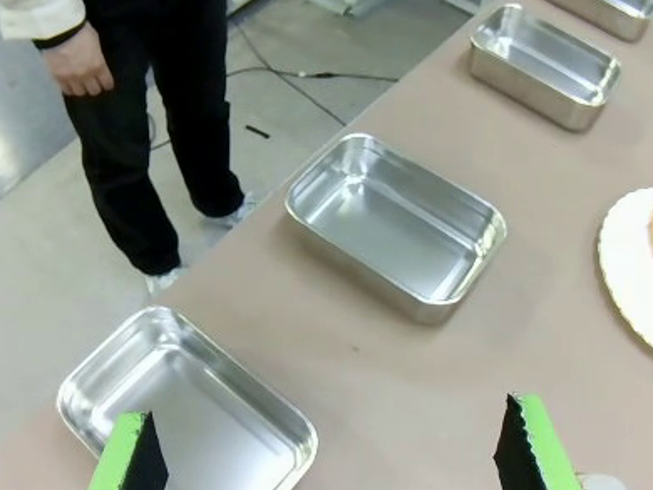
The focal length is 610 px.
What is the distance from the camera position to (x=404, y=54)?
83.28 inches

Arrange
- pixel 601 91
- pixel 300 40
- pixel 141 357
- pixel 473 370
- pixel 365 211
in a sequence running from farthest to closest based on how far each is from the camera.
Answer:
1. pixel 300 40
2. pixel 601 91
3. pixel 365 211
4. pixel 473 370
5. pixel 141 357

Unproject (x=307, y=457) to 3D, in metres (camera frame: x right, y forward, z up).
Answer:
(-0.013, 0.419, -0.153)

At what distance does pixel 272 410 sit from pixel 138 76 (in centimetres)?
73.4

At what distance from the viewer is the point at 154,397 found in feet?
1.579

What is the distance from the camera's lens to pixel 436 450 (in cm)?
47.4

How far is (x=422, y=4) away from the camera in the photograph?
7.563 ft

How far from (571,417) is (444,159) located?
30.4 centimetres

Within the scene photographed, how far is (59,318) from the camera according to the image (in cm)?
151.9

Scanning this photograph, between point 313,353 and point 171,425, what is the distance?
5.36 inches

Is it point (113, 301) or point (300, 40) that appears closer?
point (113, 301)

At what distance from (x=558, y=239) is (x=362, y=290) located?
218 millimetres

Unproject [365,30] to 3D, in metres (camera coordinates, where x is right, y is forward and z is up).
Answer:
(0.155, 2.188, 0.805)

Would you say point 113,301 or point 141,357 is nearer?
point 141,357

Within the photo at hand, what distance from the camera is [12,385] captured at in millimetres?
1402

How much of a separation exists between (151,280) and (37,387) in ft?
1.360

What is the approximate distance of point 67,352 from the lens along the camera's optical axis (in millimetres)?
1466

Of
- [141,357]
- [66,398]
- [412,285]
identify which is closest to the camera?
[66,398]

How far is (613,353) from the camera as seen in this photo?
20.80 inches

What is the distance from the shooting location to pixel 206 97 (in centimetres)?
121.2

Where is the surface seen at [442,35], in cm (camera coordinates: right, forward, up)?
(44.9, 219.4, 79.4)

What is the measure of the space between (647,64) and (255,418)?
0.737m

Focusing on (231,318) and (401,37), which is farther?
(401,37)
